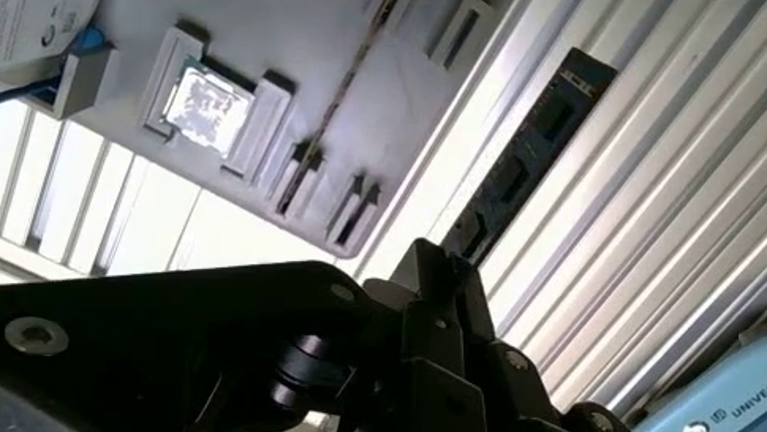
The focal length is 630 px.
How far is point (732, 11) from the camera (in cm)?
31.0
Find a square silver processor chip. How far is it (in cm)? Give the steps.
Location: (207, 106)
Opposite edges: (173, 90), (240, 126)
Apparent span = √((240 − 173)² + (126 − 90)²) = 76 px
Real span ≈ 3.6 cm
Distance from the camera = focal length × real span ÷ apparent span = 630 × 3.6 ÷ 76 = 29.8 cm
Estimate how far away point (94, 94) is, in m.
0.315
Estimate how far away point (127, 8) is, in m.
0.300
